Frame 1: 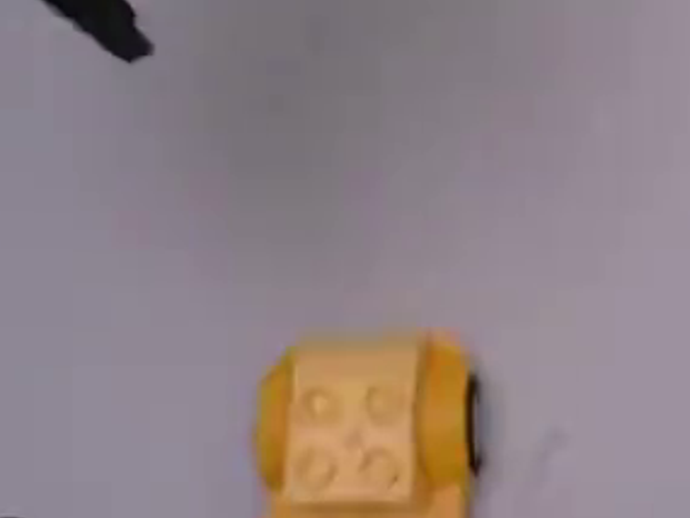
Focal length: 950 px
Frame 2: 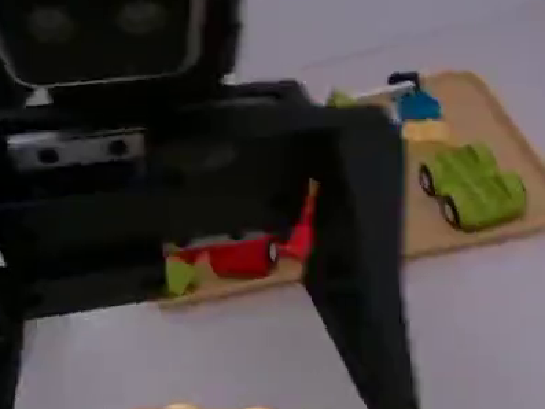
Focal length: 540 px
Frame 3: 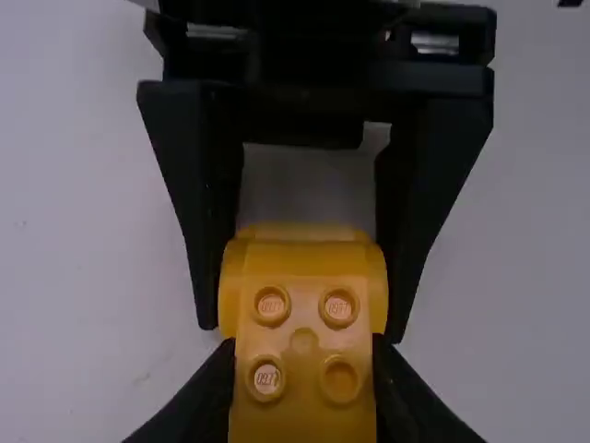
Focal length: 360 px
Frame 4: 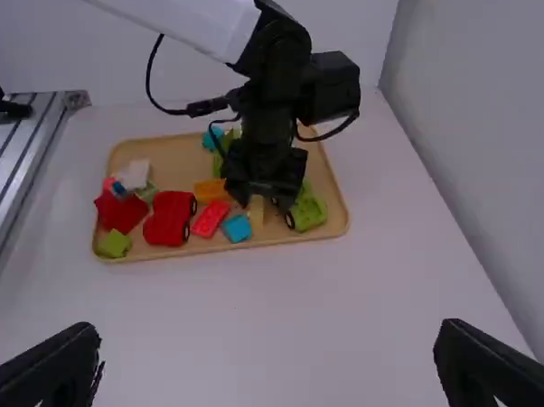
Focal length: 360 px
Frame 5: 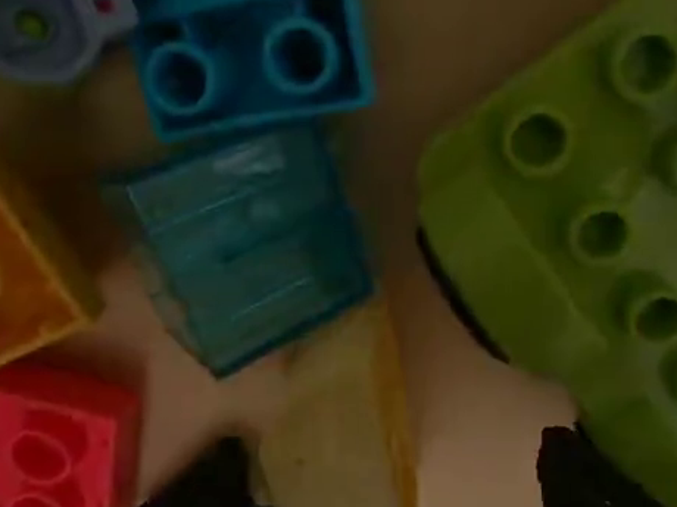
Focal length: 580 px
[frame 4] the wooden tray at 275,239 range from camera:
20.2 in
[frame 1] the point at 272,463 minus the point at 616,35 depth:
-2.5 in
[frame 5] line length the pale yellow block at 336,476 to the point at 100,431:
2.2 in
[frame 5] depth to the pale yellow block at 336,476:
3.4 in
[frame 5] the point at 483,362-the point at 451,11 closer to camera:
the point at 451,11
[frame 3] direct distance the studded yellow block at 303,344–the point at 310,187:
3.7 in
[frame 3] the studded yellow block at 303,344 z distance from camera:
3.2 in
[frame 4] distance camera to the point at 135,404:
14.7 in
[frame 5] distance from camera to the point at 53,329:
3.8 in
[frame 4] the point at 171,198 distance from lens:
21.0 in
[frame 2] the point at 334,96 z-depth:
22.7 in
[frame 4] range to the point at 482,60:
19.9 in
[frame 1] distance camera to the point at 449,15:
13.1 in
